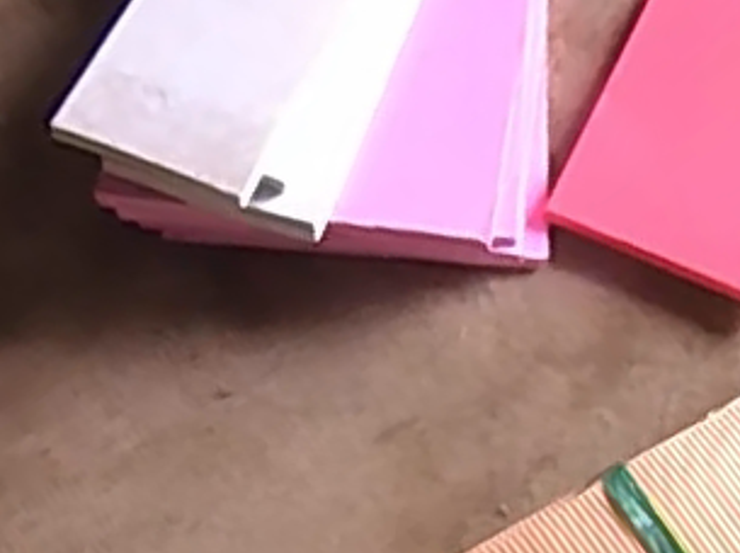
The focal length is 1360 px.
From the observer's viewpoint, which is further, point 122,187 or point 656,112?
point 656,112

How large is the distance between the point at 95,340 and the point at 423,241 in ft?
0.66

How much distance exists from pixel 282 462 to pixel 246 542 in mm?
49

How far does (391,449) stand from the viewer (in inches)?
29.75

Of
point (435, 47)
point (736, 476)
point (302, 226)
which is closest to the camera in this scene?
point (736, 476)

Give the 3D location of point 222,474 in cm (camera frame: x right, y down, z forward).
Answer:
(-8.2, 10.9, 74.8)

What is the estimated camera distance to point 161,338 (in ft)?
2.58

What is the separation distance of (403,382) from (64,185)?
0.24 metres

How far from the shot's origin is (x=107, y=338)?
0.79 m

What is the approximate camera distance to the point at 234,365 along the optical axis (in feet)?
2.56

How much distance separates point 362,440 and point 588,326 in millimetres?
153

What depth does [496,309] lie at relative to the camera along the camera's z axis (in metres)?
0.80

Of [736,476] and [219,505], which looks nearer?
[736,476]

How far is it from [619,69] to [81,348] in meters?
0.38

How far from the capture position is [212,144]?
71.0 cm

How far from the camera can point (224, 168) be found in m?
0.70

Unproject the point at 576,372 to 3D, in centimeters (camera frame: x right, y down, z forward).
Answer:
(11.9, 5.5, 78.4)

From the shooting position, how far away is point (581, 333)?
31.40 inches

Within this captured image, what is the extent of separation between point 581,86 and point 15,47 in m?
0.37

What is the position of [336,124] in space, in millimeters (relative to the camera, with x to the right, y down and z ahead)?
(-19, -83, 741)

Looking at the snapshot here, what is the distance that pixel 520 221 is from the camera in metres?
0.78

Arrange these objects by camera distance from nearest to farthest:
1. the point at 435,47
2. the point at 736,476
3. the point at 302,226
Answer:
the point at 736,476
the point at 302,226
the point at 435,47

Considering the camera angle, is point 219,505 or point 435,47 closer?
point 219,505
